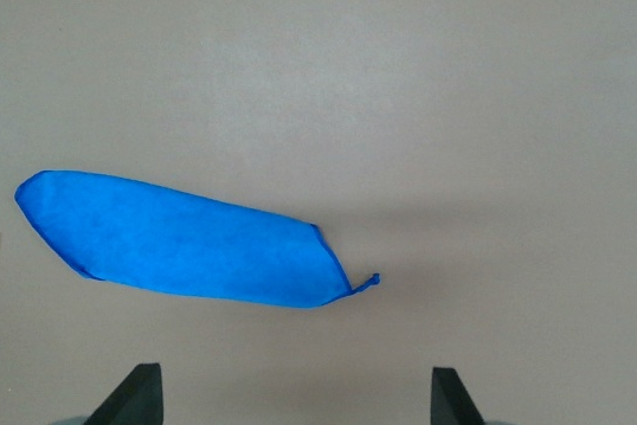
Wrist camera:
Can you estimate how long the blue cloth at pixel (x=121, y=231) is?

16.7 in

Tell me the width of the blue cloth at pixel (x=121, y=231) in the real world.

4.7 in

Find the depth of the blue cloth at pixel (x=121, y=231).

21.0 in

